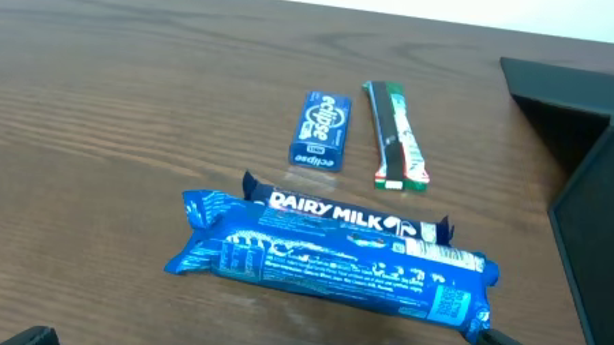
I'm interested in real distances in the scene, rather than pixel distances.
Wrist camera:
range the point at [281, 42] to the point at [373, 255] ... 333 millimeters
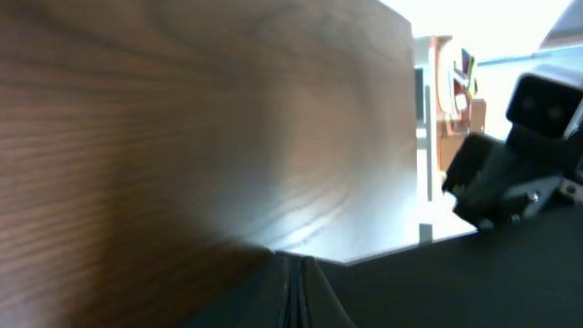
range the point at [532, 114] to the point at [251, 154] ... 232 millimeters
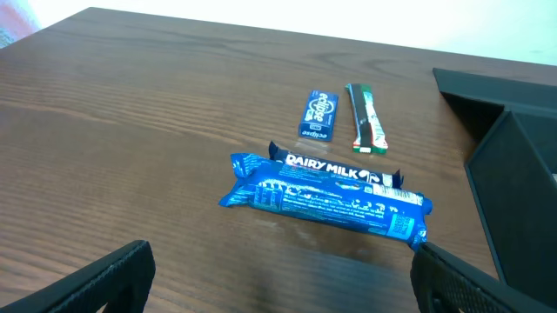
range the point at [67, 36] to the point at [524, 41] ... 858 millimeters
